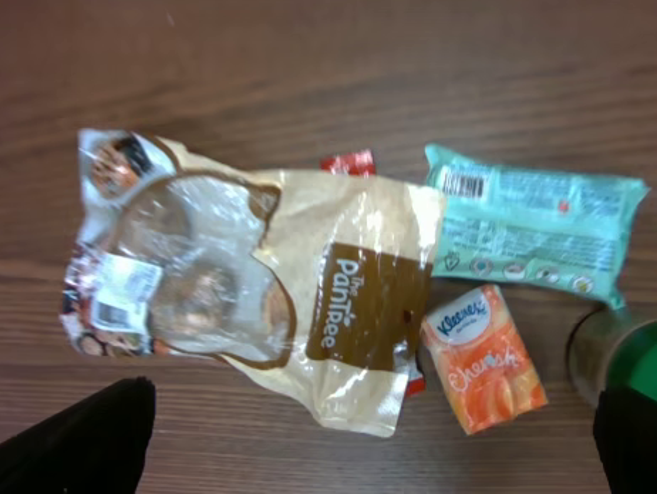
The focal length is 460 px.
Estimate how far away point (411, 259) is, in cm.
27.3
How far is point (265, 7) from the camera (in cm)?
30.8
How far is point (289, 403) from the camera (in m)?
0.302
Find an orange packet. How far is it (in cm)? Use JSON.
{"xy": [471, 338], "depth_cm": 26.5}
